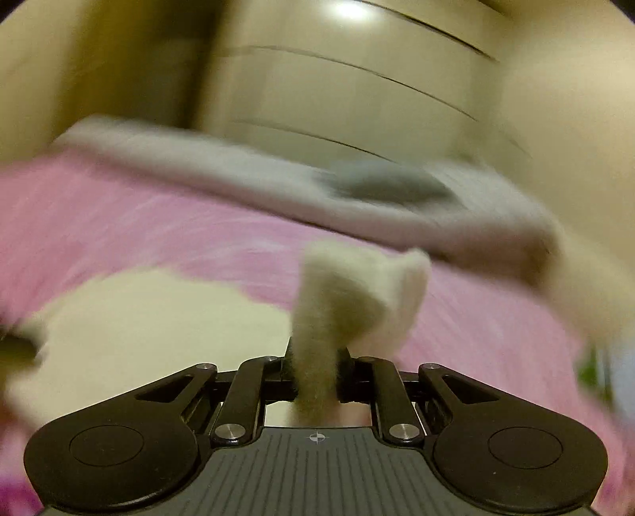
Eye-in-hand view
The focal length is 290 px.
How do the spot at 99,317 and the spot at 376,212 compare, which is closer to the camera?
the spot at 99,317
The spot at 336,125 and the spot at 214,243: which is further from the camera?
the spot at 336,125
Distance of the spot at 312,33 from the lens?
62.6 in
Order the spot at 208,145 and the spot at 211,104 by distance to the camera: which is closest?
the spot at 208,145
